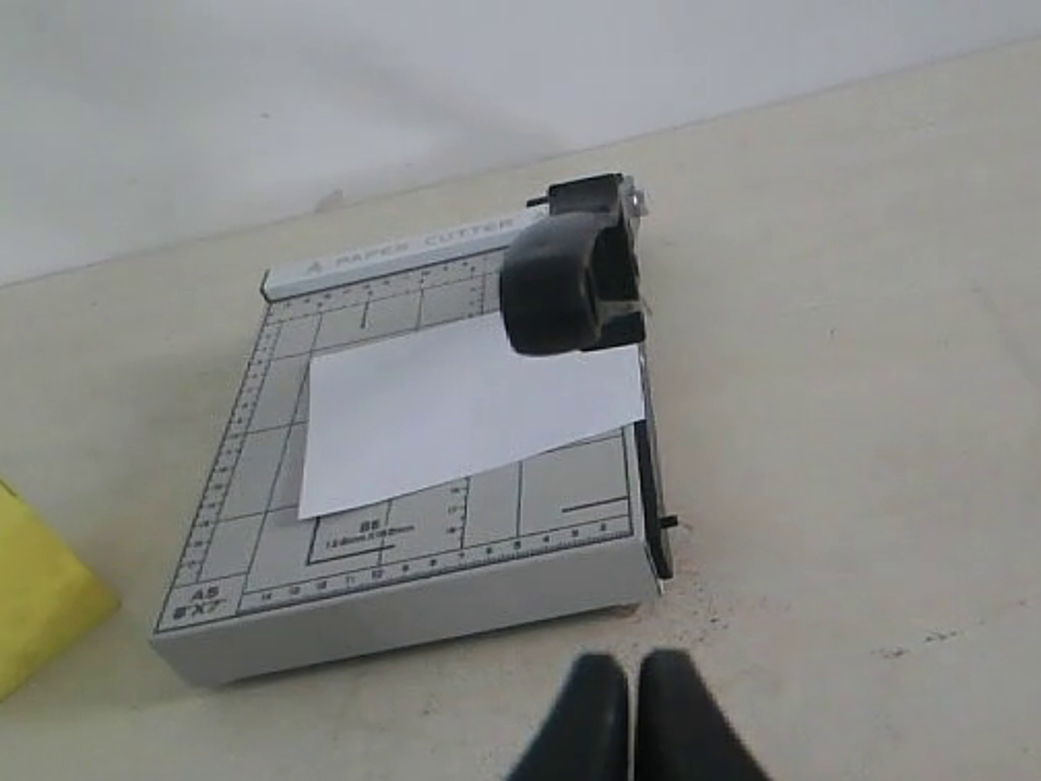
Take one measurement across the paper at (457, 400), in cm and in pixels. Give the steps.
Actual span: about 13.7 cm
Edge pixels: (309, 438), (637, 355)
Span in the image = sqrt((637 - 309)^2 + (438 - 355)^2) = 338 px
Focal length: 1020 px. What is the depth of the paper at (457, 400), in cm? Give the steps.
Depth = focal length * actual span / span in the image = 1020 * 13.7 / 338 = 41.3 cm
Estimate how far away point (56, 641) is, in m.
0.409
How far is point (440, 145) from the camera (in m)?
0.618
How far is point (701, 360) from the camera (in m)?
0.450
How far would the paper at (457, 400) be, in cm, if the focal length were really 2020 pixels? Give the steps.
Depth = focal length * actual span / span in the image = 2020 * 13.7 / 338 = 81.9 cm
